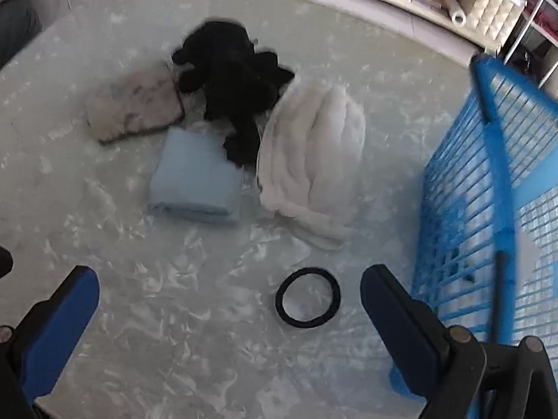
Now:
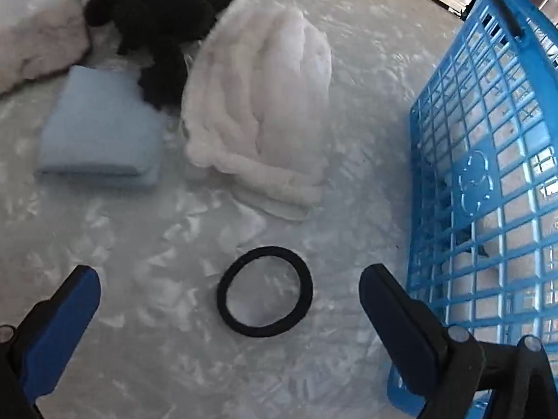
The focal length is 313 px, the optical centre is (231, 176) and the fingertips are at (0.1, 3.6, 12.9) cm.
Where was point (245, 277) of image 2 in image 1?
[295, 287]
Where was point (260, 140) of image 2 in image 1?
[311, 193]
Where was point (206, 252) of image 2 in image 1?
[269, 269]
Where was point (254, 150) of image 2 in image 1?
[306, 200]
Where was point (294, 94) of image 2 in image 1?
[336, 159]
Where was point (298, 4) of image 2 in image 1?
[341, 78]
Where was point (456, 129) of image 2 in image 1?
[447, 187]
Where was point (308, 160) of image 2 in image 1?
[343, 208]
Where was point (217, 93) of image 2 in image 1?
[281, 157]
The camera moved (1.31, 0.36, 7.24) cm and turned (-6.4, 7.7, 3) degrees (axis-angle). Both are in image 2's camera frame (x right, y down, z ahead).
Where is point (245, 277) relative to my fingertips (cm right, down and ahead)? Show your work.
In image 1: (295, 287)
Lens distortion: too large to triangulate
Depth ~ 14.8 cm
Right of the camera = (x - centre x) * depth / focal length = (245 - 231) * 14.8 / 313 = 0.7 cm
Down from the camera = (y - centre y) * depth / focal length = (277 - 176) * 14.8 / 313 = 4.8 cm
From the fingertips = (right, down, depth) - fingertips = (0.7, 4.8, 14.8) - (0.1, 3.6, 12.9) = (0.6, 1.2, 1.9) cm
Would the fingertips close on that exact spot? maybe
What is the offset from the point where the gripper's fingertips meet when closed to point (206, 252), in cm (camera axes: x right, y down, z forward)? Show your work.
In image 1: (269, 269)
Lens distortion: too large to triangulate
Depth ~ 15.0 cm
Right of the camera = (x - centre x) * depth / focal length = (206 - 231) * 15.0 / 313 = -1.2 cm
Down from the camera = (y - centre y) * depth / focal length = (252 - 176) * 15.0 / 313 = 3.6 cm
From the fingertips = (right, down, depth) - fingertips = (-1.2, 3.6, 15.0) - (0.1, 3.6, 12.9) = (-1.3, 0.0, 2.1) cm
Would the fingertips close on that exact spot? no
